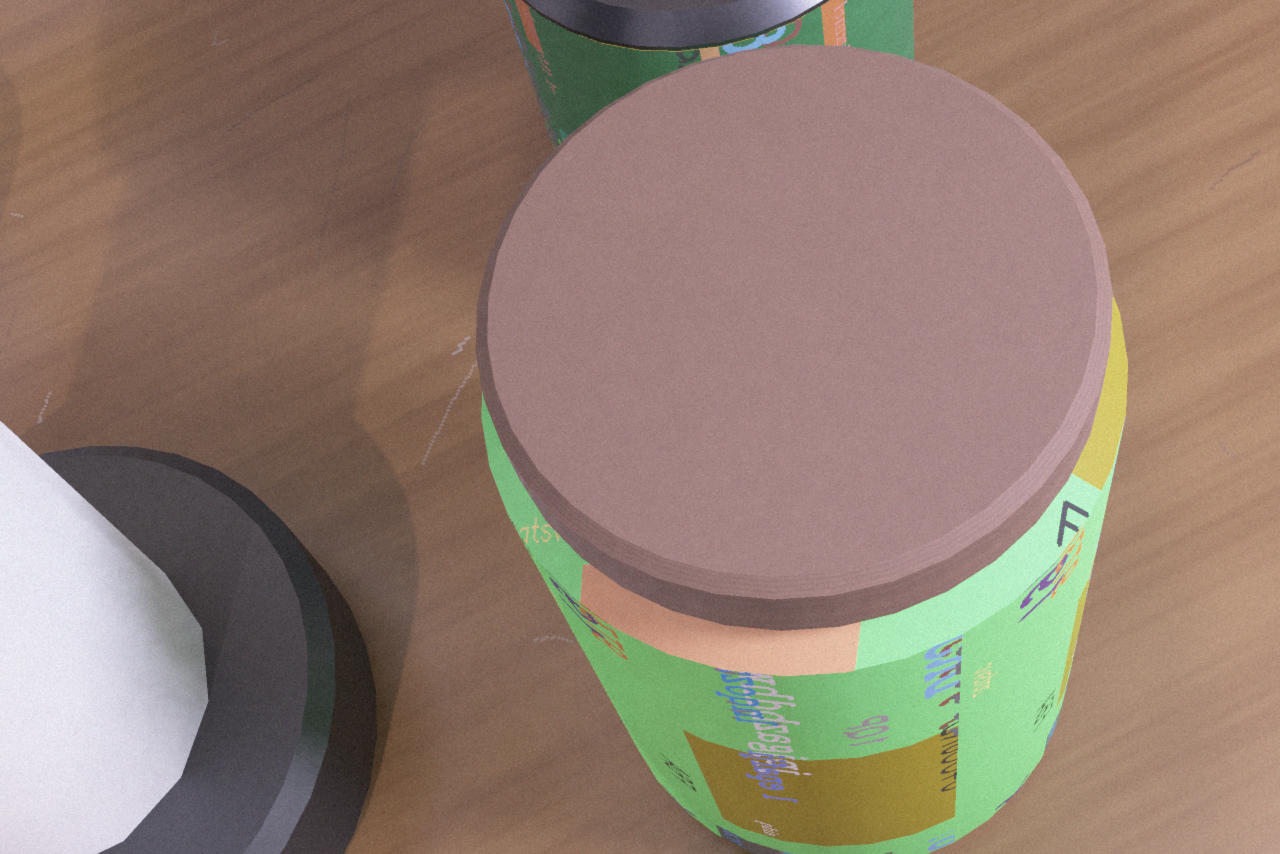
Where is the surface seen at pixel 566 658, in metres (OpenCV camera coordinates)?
(-0.015, 0.047, 0.351)

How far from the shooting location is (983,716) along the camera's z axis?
10.06 inches

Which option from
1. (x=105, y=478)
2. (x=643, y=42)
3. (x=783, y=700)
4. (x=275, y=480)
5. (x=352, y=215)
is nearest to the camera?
(x=783, y=700)

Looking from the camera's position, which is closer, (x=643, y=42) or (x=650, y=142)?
(x=650, y=142)

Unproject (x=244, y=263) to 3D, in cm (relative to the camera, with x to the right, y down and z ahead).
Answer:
(-9.2, -3.8, 40.6)

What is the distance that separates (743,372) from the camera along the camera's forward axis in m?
0.21

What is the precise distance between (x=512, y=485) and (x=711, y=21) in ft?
0.30

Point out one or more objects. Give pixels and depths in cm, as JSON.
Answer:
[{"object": "jar", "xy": [811, 435], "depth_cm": 21.0}]

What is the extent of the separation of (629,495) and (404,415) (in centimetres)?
18.0

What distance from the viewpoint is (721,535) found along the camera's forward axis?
0.21 meters

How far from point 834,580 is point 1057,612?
2.15 inches

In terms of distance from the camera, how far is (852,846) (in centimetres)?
30.2

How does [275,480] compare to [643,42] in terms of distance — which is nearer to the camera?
[643,42]

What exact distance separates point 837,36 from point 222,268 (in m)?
0.18

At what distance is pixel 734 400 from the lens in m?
0.21

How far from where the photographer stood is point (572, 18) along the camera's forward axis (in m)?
0.29

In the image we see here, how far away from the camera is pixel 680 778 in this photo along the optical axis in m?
0.30

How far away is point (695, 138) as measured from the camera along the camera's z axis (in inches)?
9.10
